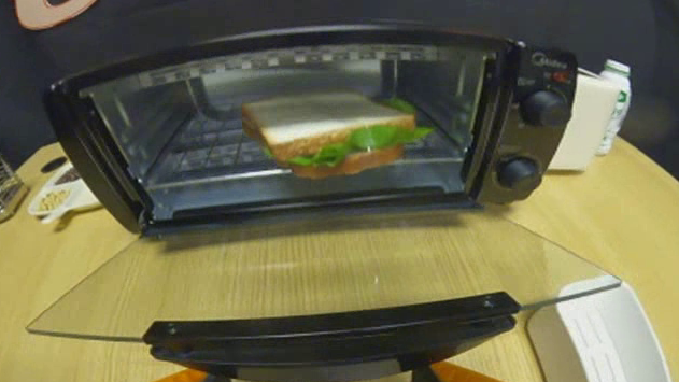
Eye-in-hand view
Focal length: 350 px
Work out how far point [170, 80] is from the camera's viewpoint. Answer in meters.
about 0.20 m
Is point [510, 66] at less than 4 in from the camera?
no
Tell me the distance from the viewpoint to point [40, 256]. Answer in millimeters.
about 307 mm
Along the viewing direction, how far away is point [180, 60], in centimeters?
about 19 cm
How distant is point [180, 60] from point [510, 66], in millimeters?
about 211 mm
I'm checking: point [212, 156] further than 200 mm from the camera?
yes
